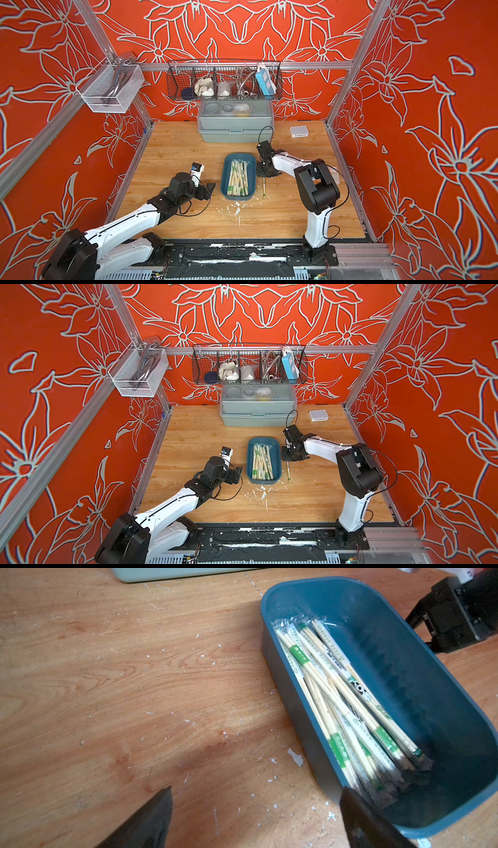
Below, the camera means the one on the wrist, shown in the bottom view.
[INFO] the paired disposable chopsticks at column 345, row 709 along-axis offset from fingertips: 0.116 m
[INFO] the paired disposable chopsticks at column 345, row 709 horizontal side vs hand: right
